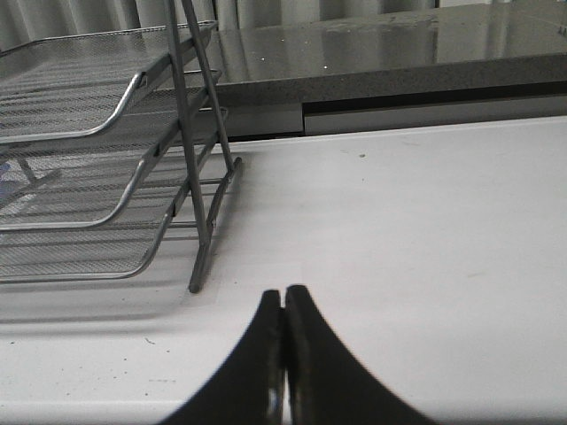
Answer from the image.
Q: Say the depth of the spot at pixel (362, 243). No need to be exact. Answer in a sentence.
A: Looking through the camera, the spot at pixel (362, 243) is about 44 centimeters away.
Q: Say the depth of the spot at pixel (165, 291). No need to be exact. Answer in a sentence.
A: Looking through the camera, the spot at pixel (165, 291) is about 40 centimeters away.
Q: Say the depth of the spot at pixel (21, 249). No need to be exact. Answer in a sentence.
A: Looking through the camera, the spot at pixel (21, 249) is about 48 centimeters away.
Q: Say the depth of the spot at pixel (275, 391). No need to be exact. Answer in a sentence.
A: Looking through the camera, the spot at pixel (275, 391) is about 7 centimeters away.
Q: Say the depth of the spot at pixel (236, 197). No need to be exact. Answer in a sentence.
A: Looking through the camera, the spot at pixel (236, 197) is about 55 centimeters away.
Q: Say the depth of the spot at pixel (185, 365). No need to be exact. Answer in a sentence.
A: Looking through the camera, the spot at pixel (185, 365) is about 33 centimeters away.
Q: Let me check the distance from the spot at pixel (165, 291) to the spot at pixel (362, 243). No need to be exact. Answer in a sentence.
A: The estimated distance from the spot at pixel (362, 243) to the spot at pixel (165, 291) is 20 centimeters.
Q: What is the distance between the camera and the spot at pixel (407, 171)? No need to be exact. Answer in a sentence.
A: The camera is separated from the spot at pixel (407, 171) by 56 centimeters.
